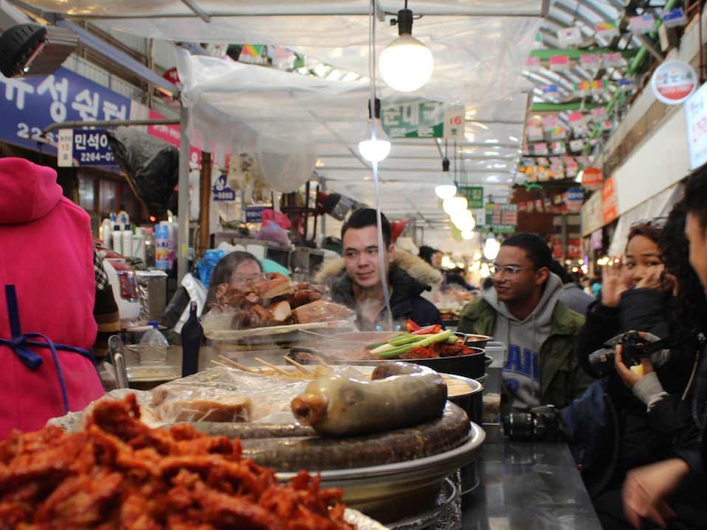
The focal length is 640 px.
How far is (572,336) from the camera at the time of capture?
164 inches

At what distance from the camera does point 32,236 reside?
7.44 feet

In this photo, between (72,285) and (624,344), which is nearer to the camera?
(72,285)

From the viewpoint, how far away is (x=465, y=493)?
6.09ft

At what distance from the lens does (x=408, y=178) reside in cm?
1261

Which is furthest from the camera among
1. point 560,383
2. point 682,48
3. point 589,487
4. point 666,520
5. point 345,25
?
point 682,48

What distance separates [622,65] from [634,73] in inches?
13.8

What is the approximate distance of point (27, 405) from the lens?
2132 mm

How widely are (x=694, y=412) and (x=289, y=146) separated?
20.0ft

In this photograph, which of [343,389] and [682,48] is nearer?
[343,389]

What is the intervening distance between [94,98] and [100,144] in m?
2.76

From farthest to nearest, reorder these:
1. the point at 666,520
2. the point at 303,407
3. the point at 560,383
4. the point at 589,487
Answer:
the point at 560,383, the point at 589,487, the point at 666,520, the point at 303,407

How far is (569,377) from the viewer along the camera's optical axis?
4114 mm

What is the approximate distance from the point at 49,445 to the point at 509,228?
1080 inches

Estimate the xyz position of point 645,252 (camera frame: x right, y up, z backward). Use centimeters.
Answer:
(170, 8, -379)

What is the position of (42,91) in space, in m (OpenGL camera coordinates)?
(-4.18, 2.33, -8.59)

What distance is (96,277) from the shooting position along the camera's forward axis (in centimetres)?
274

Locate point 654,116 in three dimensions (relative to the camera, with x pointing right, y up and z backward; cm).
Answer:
(666, 329, -1439)

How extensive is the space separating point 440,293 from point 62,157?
6.16m

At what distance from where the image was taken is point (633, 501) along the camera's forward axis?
216 centimetres

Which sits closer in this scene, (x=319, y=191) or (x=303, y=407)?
(x=303, y=407)

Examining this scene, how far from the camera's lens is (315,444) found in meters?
1.12

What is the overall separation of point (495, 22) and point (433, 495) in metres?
4.78
